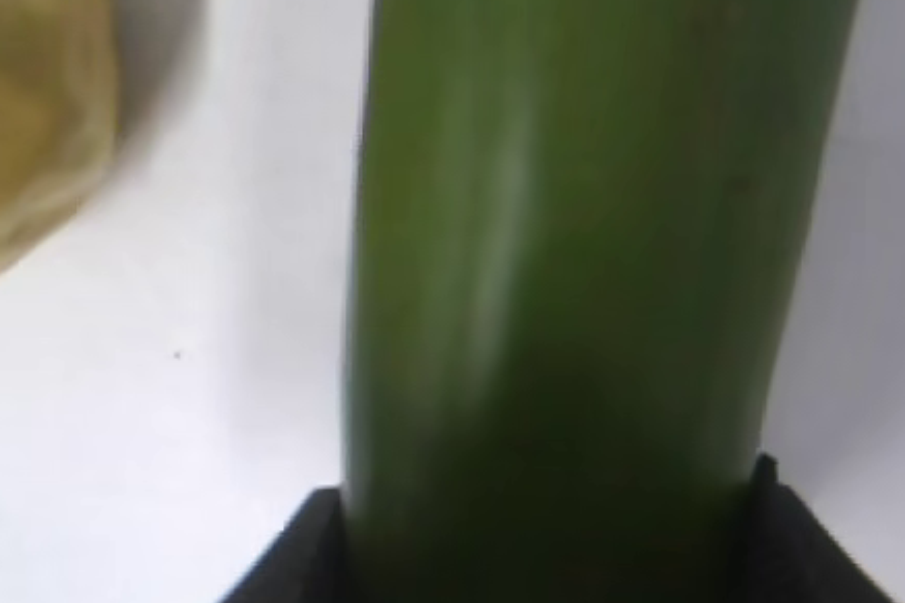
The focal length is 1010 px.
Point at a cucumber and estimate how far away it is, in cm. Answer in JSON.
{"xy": [605, 48], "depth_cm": 8.5}
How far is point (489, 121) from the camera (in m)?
0.09
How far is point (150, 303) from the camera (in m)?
0.14
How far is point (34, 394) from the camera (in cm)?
15.2
